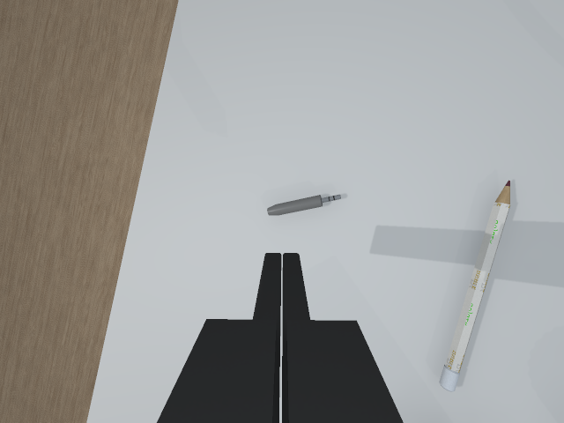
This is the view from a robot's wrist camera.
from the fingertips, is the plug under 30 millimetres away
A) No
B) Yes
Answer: A
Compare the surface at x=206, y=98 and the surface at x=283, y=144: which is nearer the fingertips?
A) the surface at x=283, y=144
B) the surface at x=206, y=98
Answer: A
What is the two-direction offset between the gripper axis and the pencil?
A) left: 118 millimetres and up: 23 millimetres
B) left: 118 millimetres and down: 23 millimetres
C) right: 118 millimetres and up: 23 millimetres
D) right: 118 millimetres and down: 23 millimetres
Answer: D
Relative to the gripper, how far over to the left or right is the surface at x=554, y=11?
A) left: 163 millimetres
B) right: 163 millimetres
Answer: B
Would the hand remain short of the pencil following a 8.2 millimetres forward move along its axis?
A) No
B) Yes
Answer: B
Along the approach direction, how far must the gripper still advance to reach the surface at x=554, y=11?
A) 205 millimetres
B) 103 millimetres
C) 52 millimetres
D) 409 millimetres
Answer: C
